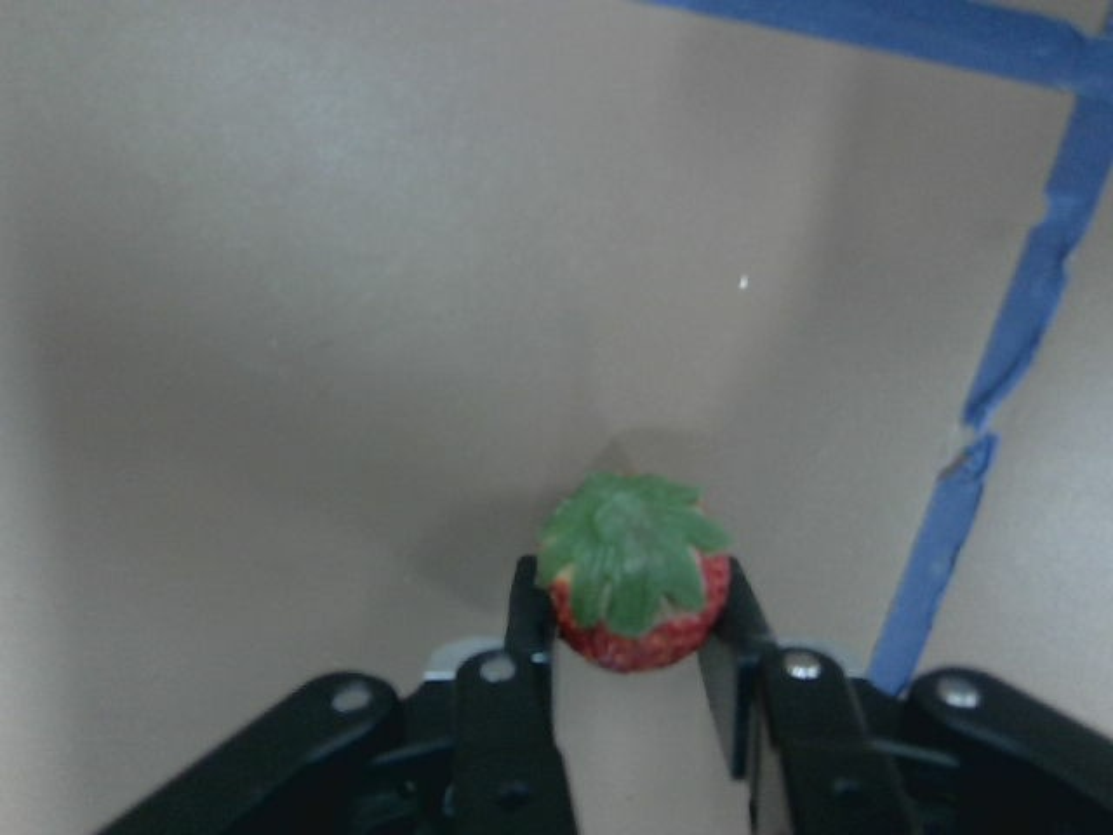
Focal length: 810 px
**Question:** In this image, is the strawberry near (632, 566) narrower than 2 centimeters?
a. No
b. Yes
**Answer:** a.

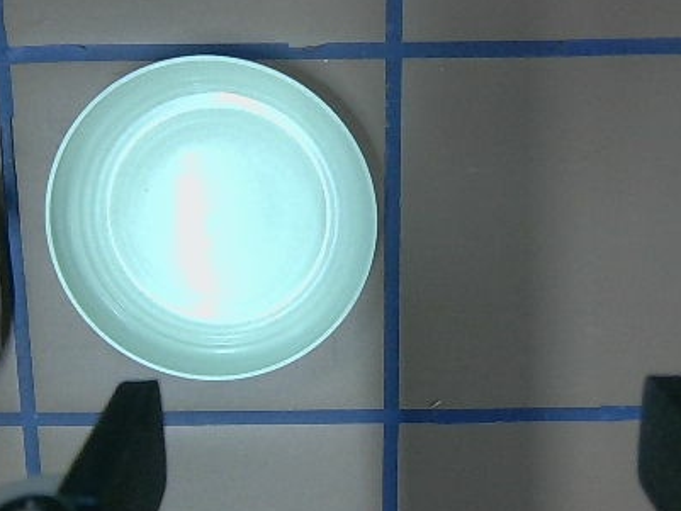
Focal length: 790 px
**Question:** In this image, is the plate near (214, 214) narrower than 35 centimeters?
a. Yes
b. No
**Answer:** a.

